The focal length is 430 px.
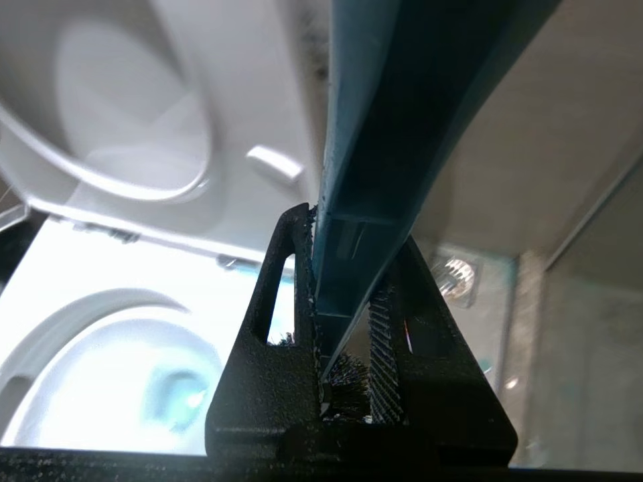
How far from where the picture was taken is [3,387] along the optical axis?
46.3 centimetres

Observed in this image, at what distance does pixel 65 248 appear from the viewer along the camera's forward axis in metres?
0.535

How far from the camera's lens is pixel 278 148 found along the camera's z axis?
31.0 cm

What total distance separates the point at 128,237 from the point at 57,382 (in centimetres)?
19.6

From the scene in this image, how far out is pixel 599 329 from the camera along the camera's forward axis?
0.480 metres

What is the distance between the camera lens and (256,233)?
16.47 inches

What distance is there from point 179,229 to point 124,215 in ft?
0.241

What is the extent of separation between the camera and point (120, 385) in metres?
0.520

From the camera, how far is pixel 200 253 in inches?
20.36

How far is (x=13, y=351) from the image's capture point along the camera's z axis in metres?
0.472

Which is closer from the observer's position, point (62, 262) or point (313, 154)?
point (313, 154)

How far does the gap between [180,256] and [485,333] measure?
1.223 ft

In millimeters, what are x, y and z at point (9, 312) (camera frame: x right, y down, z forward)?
(-370, 85, 492)

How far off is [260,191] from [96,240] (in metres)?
0.301

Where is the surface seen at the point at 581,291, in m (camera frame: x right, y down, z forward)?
(0.281, 0.055, 0.485)

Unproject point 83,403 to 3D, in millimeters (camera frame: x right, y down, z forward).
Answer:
(-289, 197, 509)

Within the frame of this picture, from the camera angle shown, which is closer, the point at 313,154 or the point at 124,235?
the point at 313,154

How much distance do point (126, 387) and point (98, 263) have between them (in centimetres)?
15.7

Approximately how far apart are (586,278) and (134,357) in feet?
1.750

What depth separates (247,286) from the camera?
49.8 centimetres
